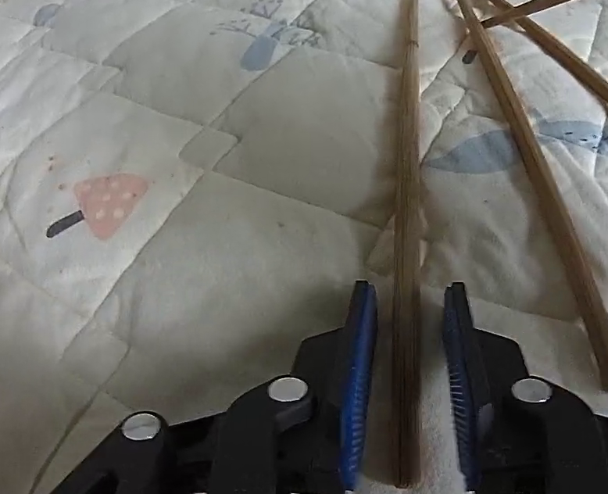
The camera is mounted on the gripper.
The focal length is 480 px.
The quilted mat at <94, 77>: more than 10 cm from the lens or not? yes
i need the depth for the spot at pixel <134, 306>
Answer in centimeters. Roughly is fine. around 13 cm
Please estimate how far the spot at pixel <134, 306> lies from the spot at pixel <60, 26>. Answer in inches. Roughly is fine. around 7 in
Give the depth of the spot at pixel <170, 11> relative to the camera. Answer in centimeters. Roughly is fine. around 22 cm
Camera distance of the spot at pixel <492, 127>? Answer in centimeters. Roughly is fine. around 17 cm
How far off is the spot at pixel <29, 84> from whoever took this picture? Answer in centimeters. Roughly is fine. around 19 cm
